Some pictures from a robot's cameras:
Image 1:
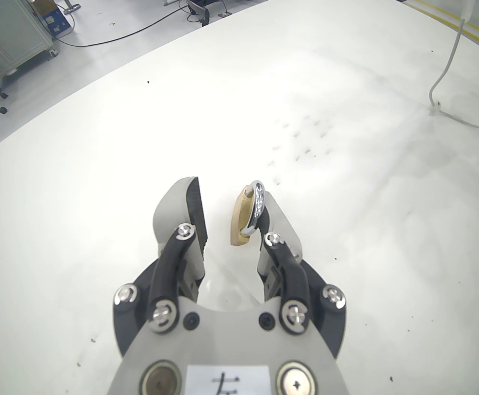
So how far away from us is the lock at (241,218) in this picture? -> 11.4 cm
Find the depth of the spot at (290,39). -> 27.5 cm
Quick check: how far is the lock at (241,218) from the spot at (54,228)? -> 21.3 cm
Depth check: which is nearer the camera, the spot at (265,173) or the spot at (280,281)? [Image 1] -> The spot at (280,281)
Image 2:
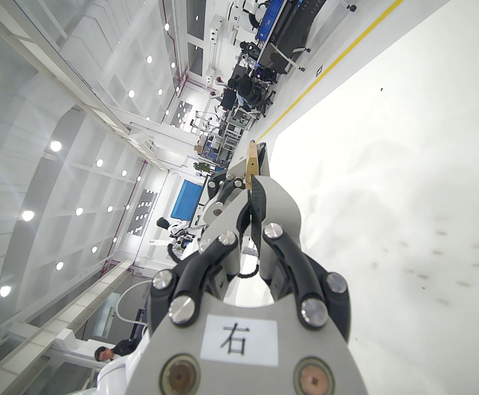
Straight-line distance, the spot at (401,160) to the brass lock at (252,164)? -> 17.7 cm
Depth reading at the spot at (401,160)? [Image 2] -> 19.9 cm
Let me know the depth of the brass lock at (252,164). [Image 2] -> 17.0 cm
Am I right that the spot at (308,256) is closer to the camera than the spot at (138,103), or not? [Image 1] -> Yes
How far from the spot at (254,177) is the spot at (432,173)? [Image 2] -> 18.1 cm
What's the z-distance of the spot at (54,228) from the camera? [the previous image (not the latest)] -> 18.4 cm
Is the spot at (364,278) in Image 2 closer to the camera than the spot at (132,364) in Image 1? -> No
